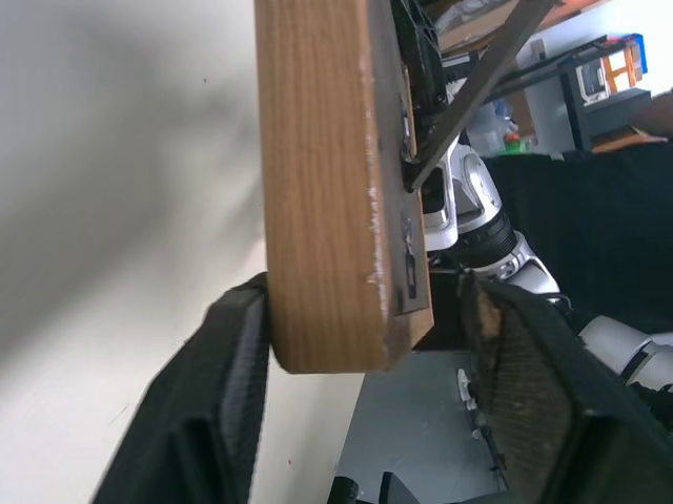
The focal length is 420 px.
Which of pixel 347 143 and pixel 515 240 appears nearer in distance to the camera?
pixel 347 143

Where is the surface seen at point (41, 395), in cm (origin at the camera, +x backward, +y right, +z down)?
(-14.3, -10.3, 5.0)

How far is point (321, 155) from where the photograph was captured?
8.5 cm

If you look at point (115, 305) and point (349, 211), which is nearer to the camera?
point (349, 211)

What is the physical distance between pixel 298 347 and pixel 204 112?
216 millimetres

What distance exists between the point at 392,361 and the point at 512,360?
2.3 centimetres

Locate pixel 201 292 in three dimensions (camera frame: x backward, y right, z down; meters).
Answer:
(-0.219, -0.071, 0.020)

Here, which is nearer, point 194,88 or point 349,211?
point 349,211

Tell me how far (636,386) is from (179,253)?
0.333 metres

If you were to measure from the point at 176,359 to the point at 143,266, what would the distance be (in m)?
0.136

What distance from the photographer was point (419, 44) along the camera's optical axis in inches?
7.16

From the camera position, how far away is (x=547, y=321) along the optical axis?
0.073 m

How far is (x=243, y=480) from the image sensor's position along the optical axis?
0.071m

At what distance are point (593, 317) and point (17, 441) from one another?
43.4 centimetres

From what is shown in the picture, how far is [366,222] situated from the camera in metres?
0.081

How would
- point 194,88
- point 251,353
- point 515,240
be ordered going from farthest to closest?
point 515,240 > point 194,88 > point 251,353

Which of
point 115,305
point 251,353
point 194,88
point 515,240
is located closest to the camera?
point 251,353

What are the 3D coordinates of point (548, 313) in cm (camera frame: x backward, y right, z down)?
(-7.7, 4.0, 1.1)

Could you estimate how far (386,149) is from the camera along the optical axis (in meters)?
0.091

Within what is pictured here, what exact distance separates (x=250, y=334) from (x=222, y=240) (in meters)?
0.172

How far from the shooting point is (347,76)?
0.085m

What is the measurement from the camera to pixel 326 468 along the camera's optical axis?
0.955ft

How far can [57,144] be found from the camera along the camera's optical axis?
16.8cm
